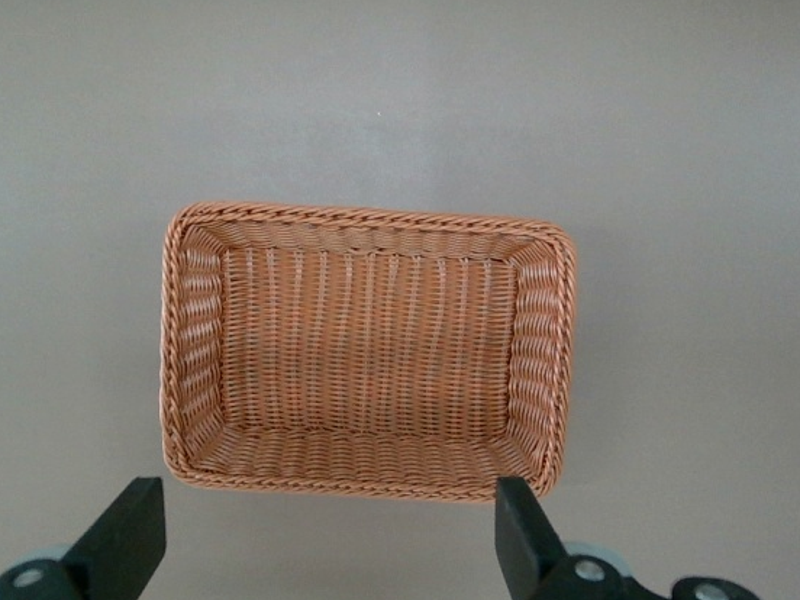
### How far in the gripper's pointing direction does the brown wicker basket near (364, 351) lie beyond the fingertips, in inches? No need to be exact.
14

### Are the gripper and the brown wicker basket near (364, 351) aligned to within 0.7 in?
no

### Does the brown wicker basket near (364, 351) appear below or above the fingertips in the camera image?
above

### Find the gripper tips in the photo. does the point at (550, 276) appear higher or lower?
higher

